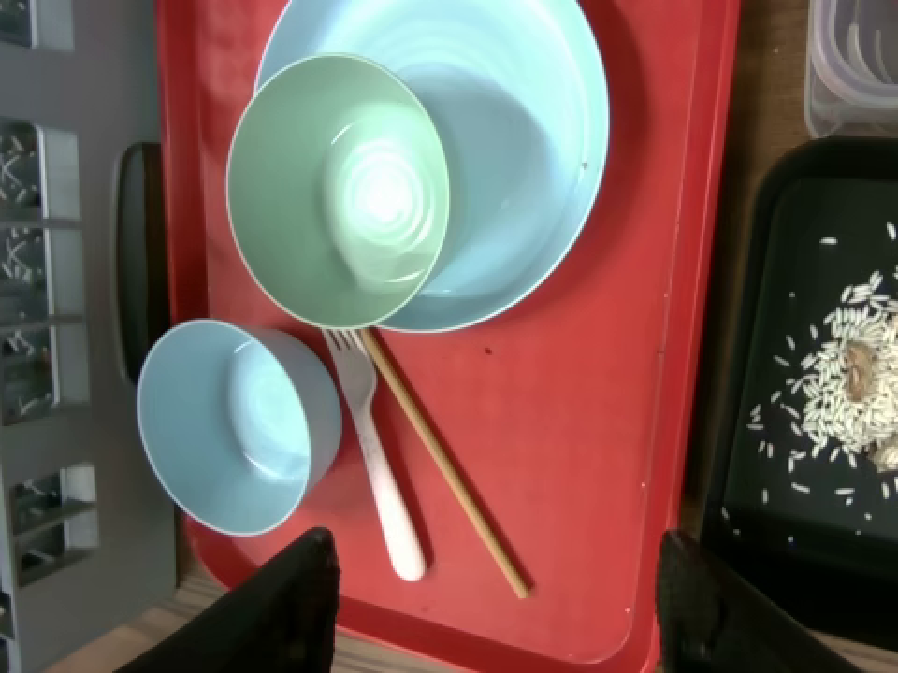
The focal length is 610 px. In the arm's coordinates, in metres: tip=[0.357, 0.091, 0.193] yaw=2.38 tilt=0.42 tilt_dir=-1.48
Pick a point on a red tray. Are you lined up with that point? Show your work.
Red tray: at (552, 389)
Going straight down, the gripper lands at: (636, 348)
Error right in the picture: about -0.039 m
Error up in the picture: about -0.024 m
Picture right, in the arm's axes = (cos(yaw), sin(yaw)) = (cos(2.38), sin(2.38)) = (-0.724, 0.690)
Picture up, in the arm's axes = (-sin(yaw), cos(yaw)) = (-0.690, -0.724)
Move = error right * picture right + error up * picture up = -0.039 * (-0.724, 0.690) + (-0.024) * (-0.690, -0.724) = (0.045, -0.010) m
Goal = tip + move = (0.357, 0.091) + (0.045, -0.010) = (0.402, 0.081) m
Distance to move = sqrt(0.045^2 + (-0.010)^2) = 0.046 m
Lined up (within 0.02 m)? 0.046 >= 0.02, so no
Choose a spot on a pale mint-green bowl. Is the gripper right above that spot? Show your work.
Pale mint-green bowl: at (337, 165)
Going straight down, the gripper lands at: (636, 348)
Error right in the picture: about -0.154 m
Error up in the picture: about 0.086 m
Picture right, in the arm's axes = (cos(yaw), sin(yaw)) = (cos(2.38), sin(2.38)) = (-0.724, 0.690)
Picture up, in the arm's axes = (-sin(yaw), cos(yaw)) = (-0.690, -0.724)
Move = error right * picture right + error up * picture up = -0.154 * (-0.724, 0.690) + 0.086 * (-0.690, -0.724) = (0.052, -0.169) m
Goal = tip + move = (0.357, 0.091) + (0.052, -0.169) = (0.409, -0.078) m
Distance to move = sqrt(0.052^2 + (-0.169)^2) = 0.177 m
Lined up (within 0.02 m)? 0.177 >= 0.02, so no
